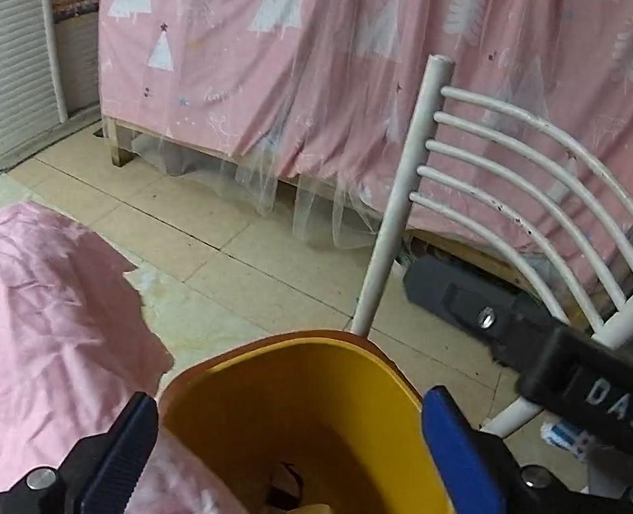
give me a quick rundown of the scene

Indoor room with a beige tiled floor and an open yellow bin right below the gripper. A white metal chair back is on the right, pink fabric is bunched up on the left, and a pink patterned cloth hangs across the back.

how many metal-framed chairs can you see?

Just one

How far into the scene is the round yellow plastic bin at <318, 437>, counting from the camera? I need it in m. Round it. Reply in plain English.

The depth is 0.44 metres.

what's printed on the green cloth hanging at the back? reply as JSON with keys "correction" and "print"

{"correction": "the hanging cloth is pink, not green", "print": "white tree shapes"}

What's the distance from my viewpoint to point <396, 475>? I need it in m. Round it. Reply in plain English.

About 0.36 metres from the camera.

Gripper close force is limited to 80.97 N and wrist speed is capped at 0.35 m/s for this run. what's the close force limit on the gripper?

The gripper close force limit is 80.97 N.

